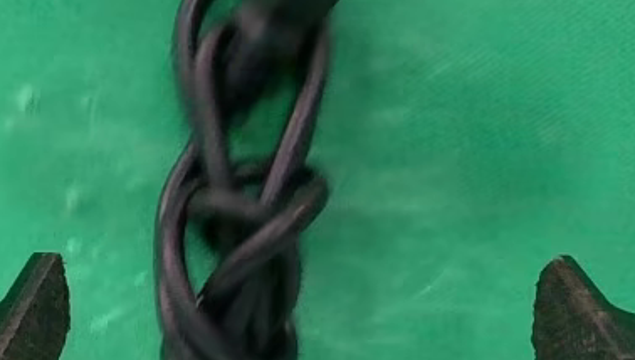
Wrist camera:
(1) Depth reading at the spot at pixel (x=31, y=127)?
(A) 88 mm (B) 180 mm
Solution: (B) 180 mm
(2) Now find how far the spot at pixel (x=417, y=248) is from the spot at pixel (x=264, y=93).
(A) 26 mm (B) 56 mm
Solution: (B) 56 mm
(3) what is distance between the spot at pixel (x=535, y=9) and the spot at pixel (x=31, y=127)
(A) 127 mm (B) 72 mm (C) 224 mm (D) 41 mm
Solution: (A) 127 mm
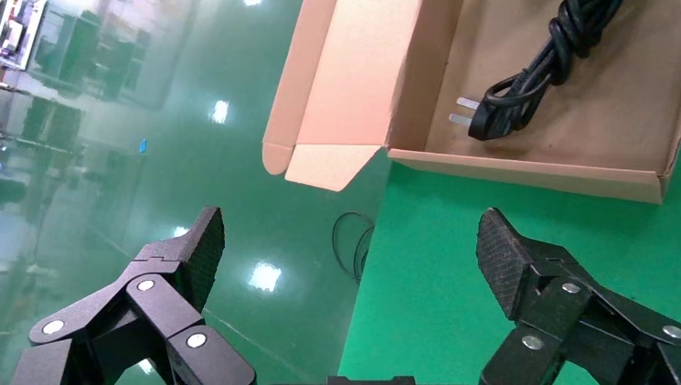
(4) Depth reading at the spot at pixel (x=506, y=241)?
(A) 137 mm (B) 86 mm
Solution: (A) 137 mm
(5) Now find how far the spot at pixel (x=676, y=209) is from the spot at pixel (x=506, y=241).
(A) 96 mm (B) 47 mm (C) 194 mm
Solution: (C) 194 mm
(6) what is distance between the spot at pixel (x=492, y=324) and the spot at pixel (x=627, y=23)
(A) 236 mm (B) 114 mm (C) 490 mm (D) 1014 mm
Solution: (A) 236 mm
